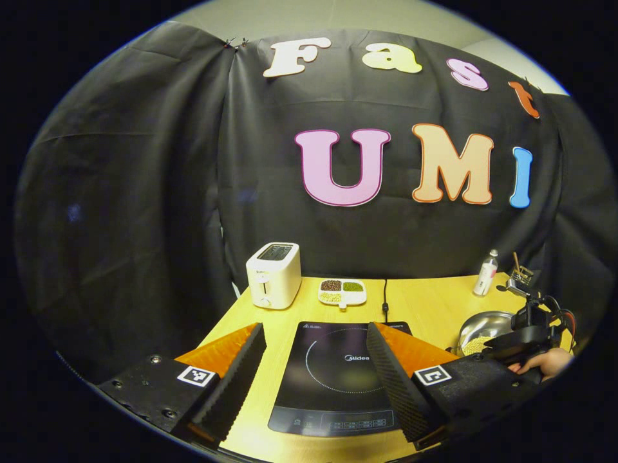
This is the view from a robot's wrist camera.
Question: Distance between pixel [351, 92] and pixel [447, 271] please
Answer in millimetres.
Answer: From pixel [351, 92] to pixel [447, 271] it is 845 mm.

Question: When you look at this picture and think about how far things are from the camera, which would you say is nearer, pixel [351, 92] or pixel [429, 347]?
Answer: Checking pixel [351, 92] against pixel [429, 347], the one with less depth is pixel [429, 347].

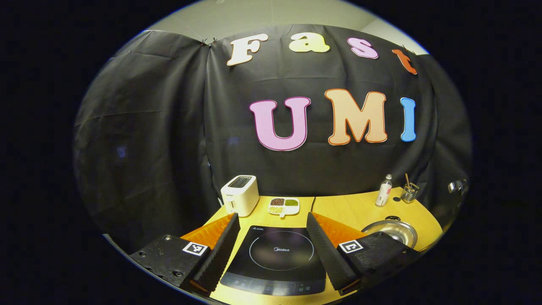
Question: Distance between pixel [273, 142] and pixel [330, 209] please
Answer in millimetres.
Answer: From pixel [273, 142] to pixel [330, 209] it is 482 mm.

Question: When you look at this picture and think about how far things are from the camera, which would you say is nearer, pixel [366, 112] or pixel [215, 242]?
Answer: Checking pixel [366, 112] against pixel [215, 242], the one with less depth is pixel [215, 242].

